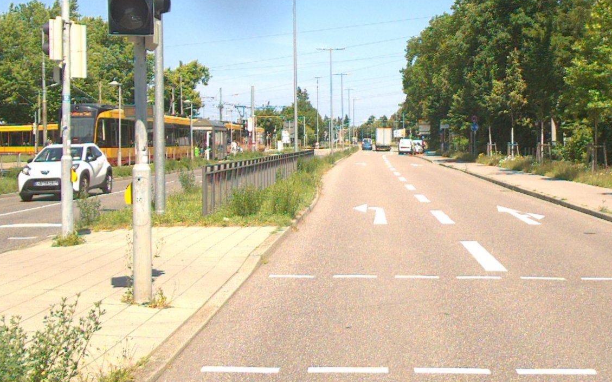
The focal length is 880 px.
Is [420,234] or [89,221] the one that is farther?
[89,221]

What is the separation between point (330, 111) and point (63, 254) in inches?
2354

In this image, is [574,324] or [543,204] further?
[543,204]

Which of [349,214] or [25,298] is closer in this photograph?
[25,298]

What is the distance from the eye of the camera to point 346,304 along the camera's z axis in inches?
323

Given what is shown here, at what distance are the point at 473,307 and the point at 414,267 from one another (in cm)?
269

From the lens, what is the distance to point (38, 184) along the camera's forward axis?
24460mm

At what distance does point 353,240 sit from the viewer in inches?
530

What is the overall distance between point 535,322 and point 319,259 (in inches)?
174

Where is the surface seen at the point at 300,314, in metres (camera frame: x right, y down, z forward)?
(-0.05, 1.03, 7.77)

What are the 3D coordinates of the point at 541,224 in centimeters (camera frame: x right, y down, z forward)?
(435, 60, 1597)

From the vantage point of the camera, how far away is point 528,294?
8714 millimetres

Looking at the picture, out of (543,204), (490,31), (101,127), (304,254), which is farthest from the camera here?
(490,31)

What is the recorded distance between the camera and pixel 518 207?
20.1m

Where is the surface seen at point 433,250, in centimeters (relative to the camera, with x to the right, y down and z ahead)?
(177, 79, 1211)

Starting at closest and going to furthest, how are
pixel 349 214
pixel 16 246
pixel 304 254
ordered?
pixel 304 254, pixel 16 246, pixel 349 214

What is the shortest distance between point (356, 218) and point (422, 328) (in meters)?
10.1

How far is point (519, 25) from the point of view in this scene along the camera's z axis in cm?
5735

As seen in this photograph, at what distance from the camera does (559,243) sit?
12815 mm

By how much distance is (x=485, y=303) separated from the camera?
26.7 feet

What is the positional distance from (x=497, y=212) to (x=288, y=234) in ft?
20.9

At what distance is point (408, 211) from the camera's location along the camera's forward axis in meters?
19.0

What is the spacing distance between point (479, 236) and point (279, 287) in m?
5.49
